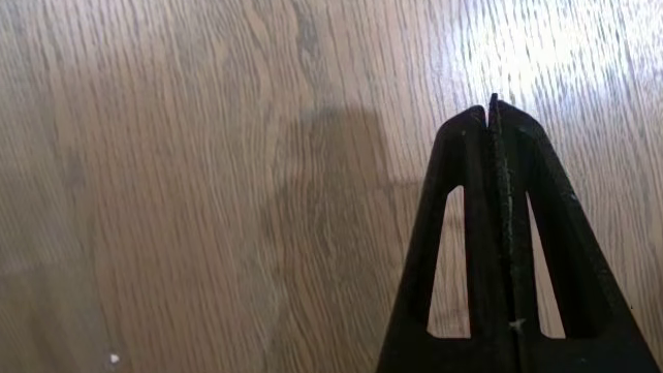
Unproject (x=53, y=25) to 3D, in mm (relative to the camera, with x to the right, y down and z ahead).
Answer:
(-239, -141, 608)

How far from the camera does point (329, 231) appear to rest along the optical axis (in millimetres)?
591

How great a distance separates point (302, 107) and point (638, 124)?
0.950 ft

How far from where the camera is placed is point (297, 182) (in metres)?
0.590

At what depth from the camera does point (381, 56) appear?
1.843 ft

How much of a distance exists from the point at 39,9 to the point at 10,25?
0.030m

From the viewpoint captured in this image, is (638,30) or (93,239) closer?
(638,30)

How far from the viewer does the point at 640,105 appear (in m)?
0.529

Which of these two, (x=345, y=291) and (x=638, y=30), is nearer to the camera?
(x=638, y=30)

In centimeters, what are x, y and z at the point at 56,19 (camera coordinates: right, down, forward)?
(-23.6, -14.6, 60.6)

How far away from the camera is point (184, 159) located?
605mm

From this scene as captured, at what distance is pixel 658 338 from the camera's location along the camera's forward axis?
55.4 centimetres

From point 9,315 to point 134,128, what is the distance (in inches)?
8.29

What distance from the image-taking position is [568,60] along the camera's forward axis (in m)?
0.534

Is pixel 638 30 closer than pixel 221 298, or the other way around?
pixel 638 30

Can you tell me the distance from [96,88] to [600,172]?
1.454 feet

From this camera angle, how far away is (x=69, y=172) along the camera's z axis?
0.625 m

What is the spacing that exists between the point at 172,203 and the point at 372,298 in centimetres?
19.4

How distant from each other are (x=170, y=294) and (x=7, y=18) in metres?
0.280

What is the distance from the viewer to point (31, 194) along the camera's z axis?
634 mm

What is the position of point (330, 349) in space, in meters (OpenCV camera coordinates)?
(0.000, 0.144, 0.606)
